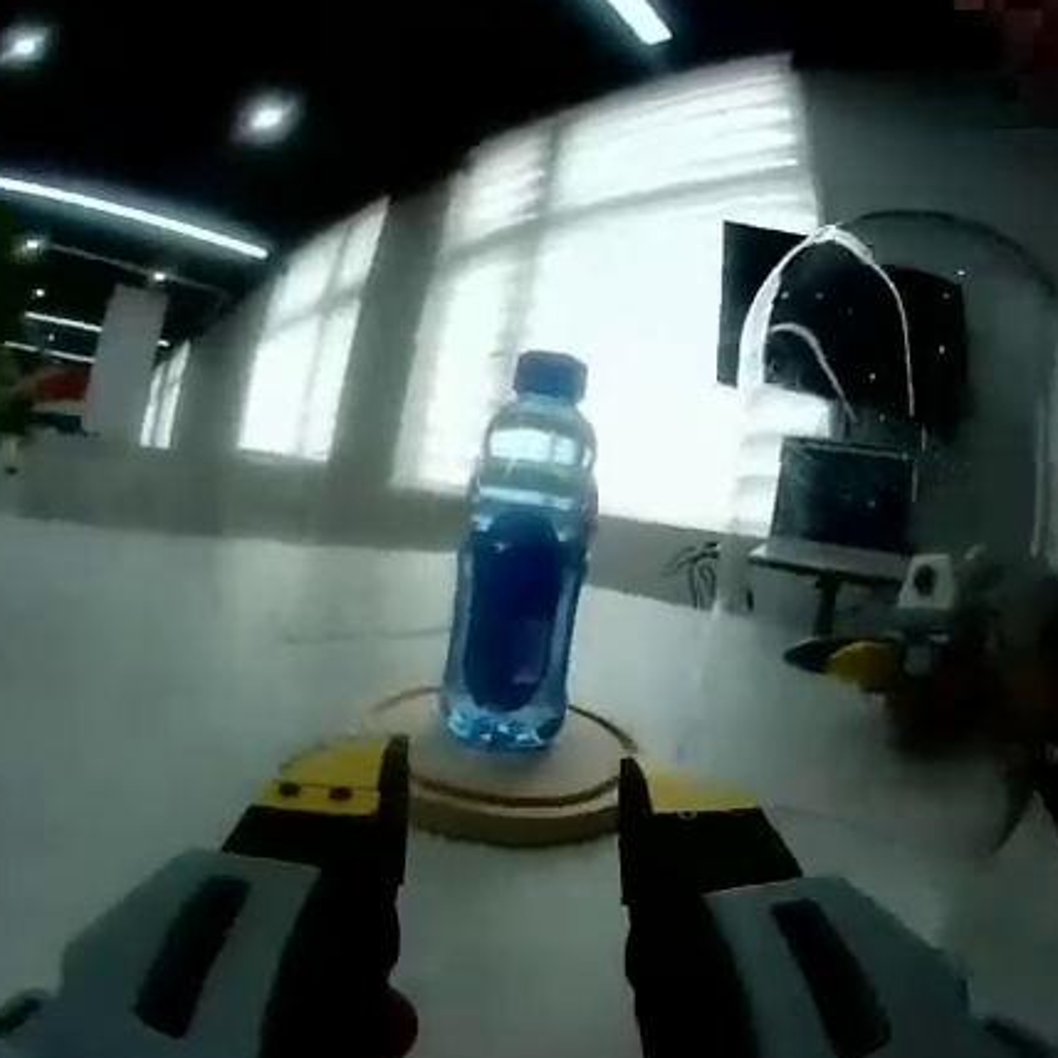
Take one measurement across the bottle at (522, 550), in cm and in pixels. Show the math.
Actual span ≈ 6.0 cm
Endpoints: (465, 542), (585, 560)
Span in the image = √((585 - 465)² + (560 - 542)²) = 121 px
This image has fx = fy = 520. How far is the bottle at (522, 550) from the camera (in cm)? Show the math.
Depth = focal length × actual span / span in the image = 520 × 6.0 / 121 = 25.8 cm
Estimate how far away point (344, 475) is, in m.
2.745
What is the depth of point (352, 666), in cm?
38.3
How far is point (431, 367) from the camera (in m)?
2.376
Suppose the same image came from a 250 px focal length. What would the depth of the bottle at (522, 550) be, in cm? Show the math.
Depth = focal length × actual span / span in the image = 250 × 6.0 / 121 = 12.4 cm
